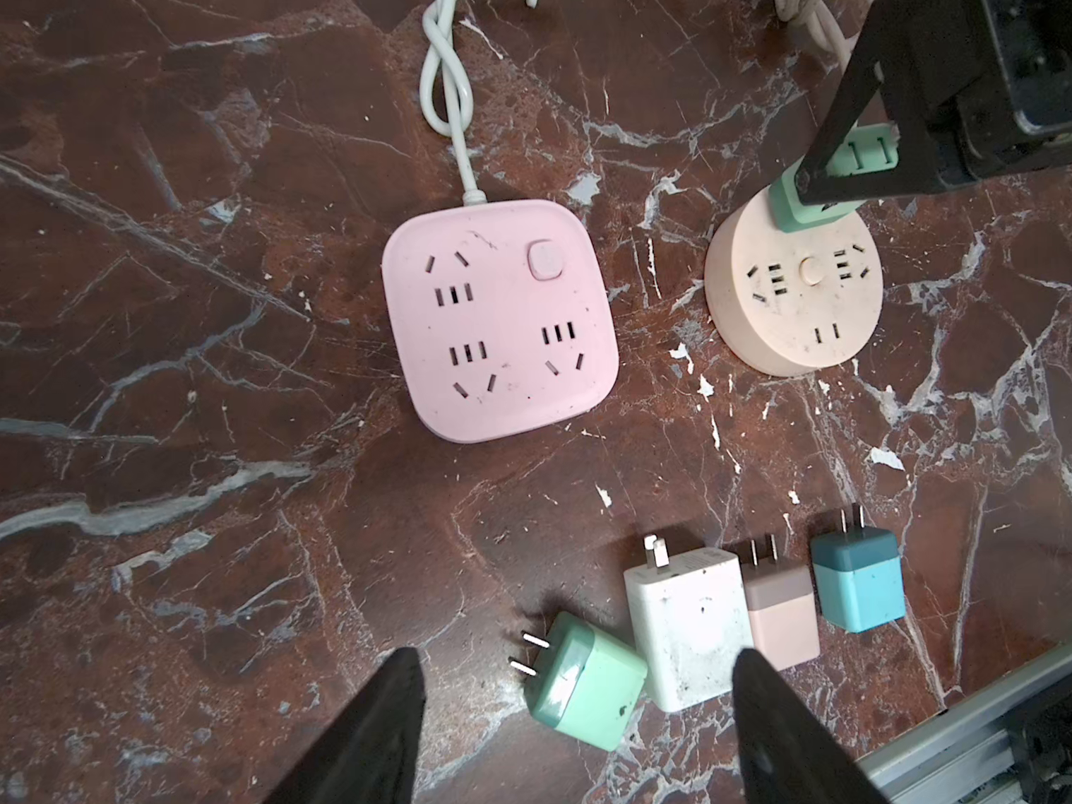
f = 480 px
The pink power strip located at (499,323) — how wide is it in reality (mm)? 98
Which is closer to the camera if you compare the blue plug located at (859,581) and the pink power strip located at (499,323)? pink power strip
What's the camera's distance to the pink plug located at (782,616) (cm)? 24.4
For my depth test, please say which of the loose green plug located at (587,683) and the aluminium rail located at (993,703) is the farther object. aluminium rail
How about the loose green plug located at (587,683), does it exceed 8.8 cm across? No
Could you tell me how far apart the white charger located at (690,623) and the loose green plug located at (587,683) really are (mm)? 54
